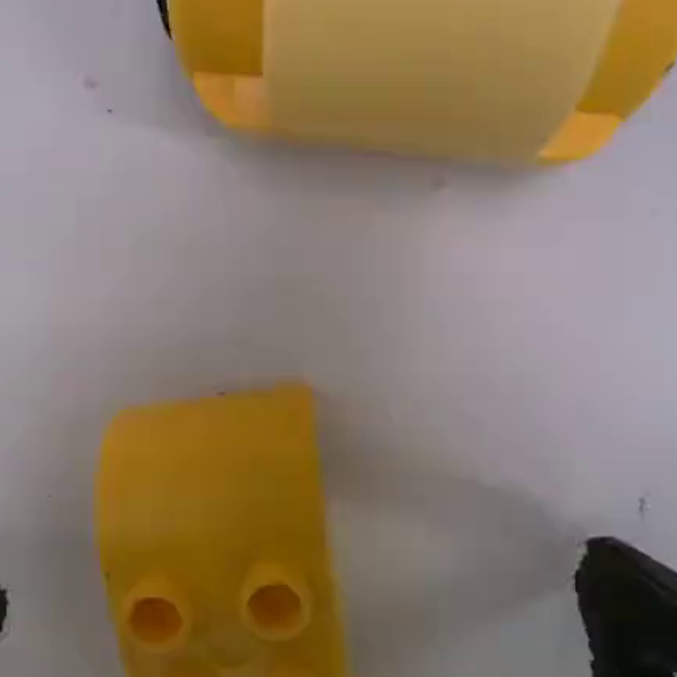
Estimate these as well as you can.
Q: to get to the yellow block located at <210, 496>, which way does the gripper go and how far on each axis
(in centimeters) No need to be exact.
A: left by 1 / up by 2 / back by 0
